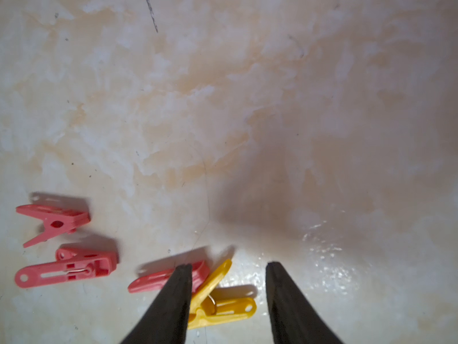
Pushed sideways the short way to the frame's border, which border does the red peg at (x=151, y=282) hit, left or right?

left

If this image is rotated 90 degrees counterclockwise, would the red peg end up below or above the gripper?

below

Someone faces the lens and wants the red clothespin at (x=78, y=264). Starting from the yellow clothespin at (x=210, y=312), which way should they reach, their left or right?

right

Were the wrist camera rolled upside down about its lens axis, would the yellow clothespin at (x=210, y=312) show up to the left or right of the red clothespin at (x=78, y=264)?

left

